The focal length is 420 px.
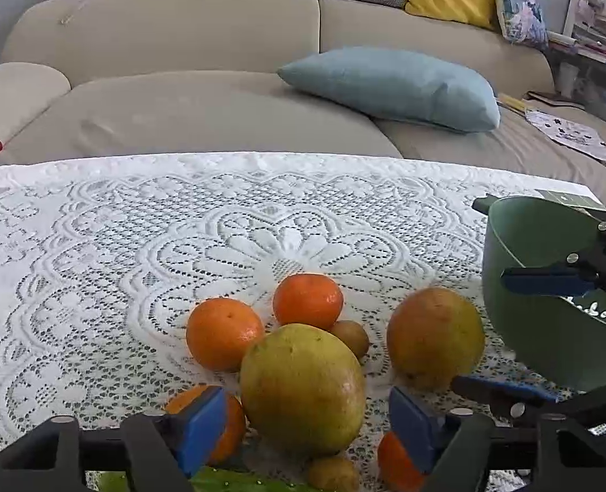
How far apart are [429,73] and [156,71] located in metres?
0.766

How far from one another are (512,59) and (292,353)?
1.599 m

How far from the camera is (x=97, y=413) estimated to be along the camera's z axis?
0.687 feet

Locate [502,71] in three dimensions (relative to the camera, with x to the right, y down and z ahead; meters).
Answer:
(0.730, -0.668, 1.355)

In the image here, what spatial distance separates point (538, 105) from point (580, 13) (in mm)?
728

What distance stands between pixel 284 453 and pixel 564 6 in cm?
209.4

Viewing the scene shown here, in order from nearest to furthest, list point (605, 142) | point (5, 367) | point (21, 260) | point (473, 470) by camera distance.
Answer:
point (473, 470) < point (5, 367) < point (21, 260) < point (605, 142)

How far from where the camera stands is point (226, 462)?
0.647 feet

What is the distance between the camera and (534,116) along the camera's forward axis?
3.521ft

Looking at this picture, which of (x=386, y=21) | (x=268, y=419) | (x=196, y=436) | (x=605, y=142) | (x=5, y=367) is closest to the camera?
(x=196, y=436)

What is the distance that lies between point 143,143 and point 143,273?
340mm

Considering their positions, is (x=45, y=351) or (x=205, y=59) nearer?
(x=45, y=351)

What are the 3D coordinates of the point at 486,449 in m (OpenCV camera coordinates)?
(0.042, 0.045, 0.081)

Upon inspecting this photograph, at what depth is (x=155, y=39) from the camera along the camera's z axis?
108.3 centimetres

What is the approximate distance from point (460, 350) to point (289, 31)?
3.905 feet

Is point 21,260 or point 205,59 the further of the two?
point 205,59

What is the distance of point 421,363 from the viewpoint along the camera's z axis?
0.753 feet

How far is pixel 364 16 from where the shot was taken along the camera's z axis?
3.981ft

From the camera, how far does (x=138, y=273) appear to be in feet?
1.061

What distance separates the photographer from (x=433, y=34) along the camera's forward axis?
1.265 metres

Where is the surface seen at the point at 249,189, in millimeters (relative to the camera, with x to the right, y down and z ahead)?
(-60, -64, 471)

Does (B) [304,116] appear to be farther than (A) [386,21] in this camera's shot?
No

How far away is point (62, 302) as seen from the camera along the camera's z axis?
28.4cm
